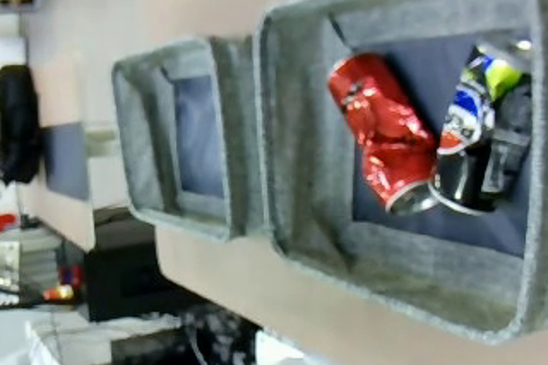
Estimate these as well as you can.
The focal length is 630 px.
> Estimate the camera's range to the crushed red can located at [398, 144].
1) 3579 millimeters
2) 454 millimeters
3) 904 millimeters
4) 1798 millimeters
2
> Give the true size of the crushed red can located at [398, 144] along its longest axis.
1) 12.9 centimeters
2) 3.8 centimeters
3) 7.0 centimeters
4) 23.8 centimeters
1
